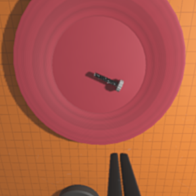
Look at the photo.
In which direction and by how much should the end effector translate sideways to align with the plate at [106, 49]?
left: 0.6 cm
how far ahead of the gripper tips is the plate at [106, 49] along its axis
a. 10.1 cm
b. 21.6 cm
b
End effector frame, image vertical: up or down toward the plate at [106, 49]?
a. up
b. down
a
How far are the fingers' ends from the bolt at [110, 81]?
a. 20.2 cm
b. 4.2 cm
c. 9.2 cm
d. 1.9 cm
a
